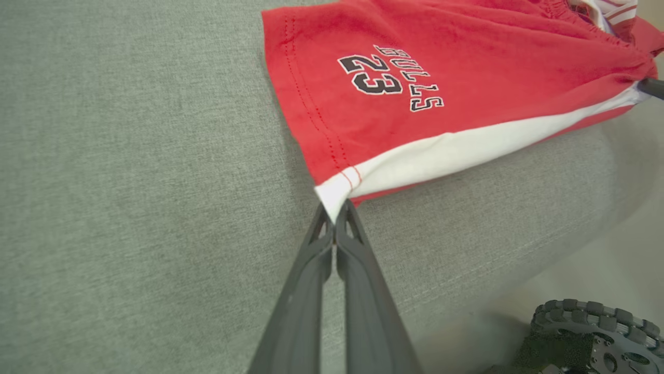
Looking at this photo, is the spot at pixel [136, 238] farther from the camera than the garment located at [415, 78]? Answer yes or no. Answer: no
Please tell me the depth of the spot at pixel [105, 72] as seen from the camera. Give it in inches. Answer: 5.1 inches
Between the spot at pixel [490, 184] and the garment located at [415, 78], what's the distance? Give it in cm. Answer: 8.6 centimetres
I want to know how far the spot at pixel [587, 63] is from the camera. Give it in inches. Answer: 7.2 inches
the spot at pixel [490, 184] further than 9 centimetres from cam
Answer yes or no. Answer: yes
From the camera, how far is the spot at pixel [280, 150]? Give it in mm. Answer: 134 millimetres
